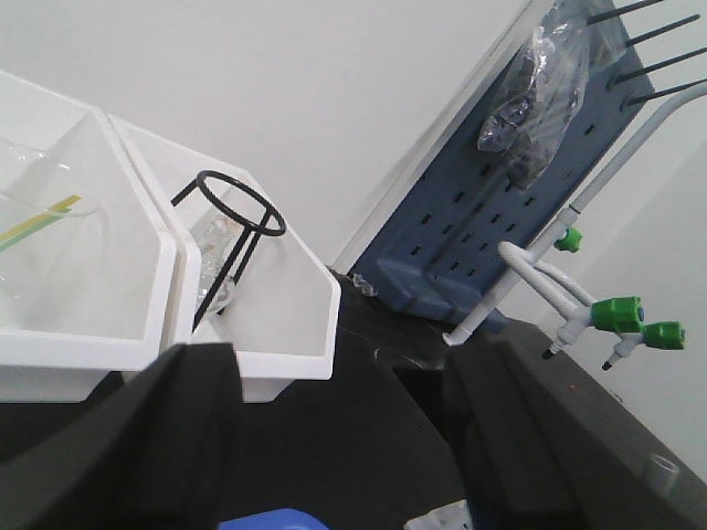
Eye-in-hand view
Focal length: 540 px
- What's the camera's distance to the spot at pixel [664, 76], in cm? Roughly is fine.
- approximately 98 centimeters
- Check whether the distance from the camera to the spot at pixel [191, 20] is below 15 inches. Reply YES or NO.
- NO
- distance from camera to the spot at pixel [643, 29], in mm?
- approximately 848 millimeters
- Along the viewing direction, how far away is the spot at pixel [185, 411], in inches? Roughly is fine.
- approximately 4 inches
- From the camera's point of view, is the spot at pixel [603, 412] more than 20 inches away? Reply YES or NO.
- YES
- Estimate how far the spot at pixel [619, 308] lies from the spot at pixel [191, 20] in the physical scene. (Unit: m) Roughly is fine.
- approximately 0.55 meters
